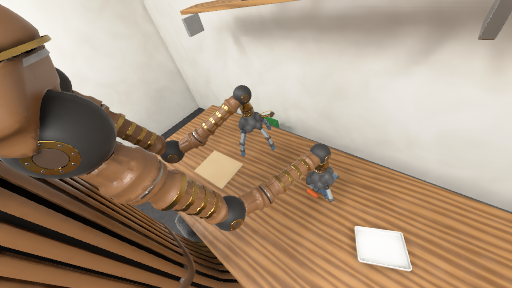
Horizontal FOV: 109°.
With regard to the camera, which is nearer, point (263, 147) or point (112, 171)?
point (112, 171)

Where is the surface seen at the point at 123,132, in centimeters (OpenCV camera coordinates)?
(-49.3, -4.3, 68.9)

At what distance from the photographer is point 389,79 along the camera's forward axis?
1223 mm

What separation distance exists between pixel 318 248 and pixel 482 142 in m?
1.227

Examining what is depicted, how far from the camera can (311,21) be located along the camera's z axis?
1302mm

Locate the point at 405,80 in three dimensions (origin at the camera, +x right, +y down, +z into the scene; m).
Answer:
(0.944, -0.401, 1.169)

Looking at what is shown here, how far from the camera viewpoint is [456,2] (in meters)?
0.844

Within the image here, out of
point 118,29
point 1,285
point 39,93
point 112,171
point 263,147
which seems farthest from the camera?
point 118,29

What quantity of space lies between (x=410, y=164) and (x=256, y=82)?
65.01 inches

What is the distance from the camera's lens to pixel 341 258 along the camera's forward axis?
30.87 inches

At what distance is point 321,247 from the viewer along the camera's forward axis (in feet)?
2.719

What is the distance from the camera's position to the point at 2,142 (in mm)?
196

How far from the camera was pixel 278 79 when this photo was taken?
186.7 centimetres

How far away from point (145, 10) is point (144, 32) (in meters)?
0.281

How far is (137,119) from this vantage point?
118.71 inches

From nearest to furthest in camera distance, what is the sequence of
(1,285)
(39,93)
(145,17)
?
(39,93) < (1,285) < (145,17)

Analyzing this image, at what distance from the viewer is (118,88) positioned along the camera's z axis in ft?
8.827

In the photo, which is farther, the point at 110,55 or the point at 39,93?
the point at 110,55

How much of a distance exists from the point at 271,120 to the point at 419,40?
1432 millimetres

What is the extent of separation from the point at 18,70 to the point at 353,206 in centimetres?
109.8

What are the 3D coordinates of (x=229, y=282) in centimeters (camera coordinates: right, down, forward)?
(-15.0, 78.2, 104.6)

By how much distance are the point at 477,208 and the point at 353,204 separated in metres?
0.482

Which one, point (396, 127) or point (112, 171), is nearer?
point (112, 171)
